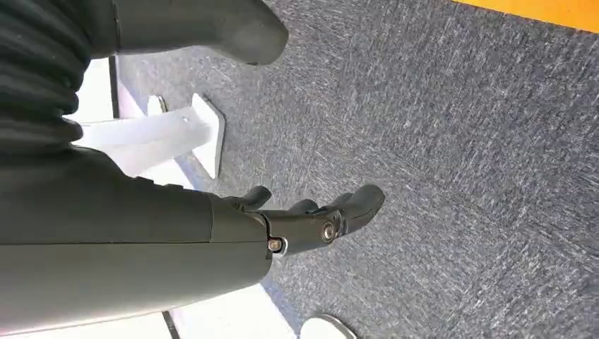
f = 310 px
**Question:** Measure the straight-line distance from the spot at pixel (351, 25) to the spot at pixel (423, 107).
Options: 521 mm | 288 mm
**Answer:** 288 mm

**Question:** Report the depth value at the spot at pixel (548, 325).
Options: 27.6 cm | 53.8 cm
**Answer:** 53.8 cm

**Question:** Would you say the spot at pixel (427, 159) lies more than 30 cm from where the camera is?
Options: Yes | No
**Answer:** Yes

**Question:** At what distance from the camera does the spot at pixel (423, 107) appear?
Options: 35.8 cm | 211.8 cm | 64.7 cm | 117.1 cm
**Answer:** 64.7 cm

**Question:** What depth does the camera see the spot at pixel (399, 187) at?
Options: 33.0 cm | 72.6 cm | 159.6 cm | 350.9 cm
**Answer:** 72.6 cm

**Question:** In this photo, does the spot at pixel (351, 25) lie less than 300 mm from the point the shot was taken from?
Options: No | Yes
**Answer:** No

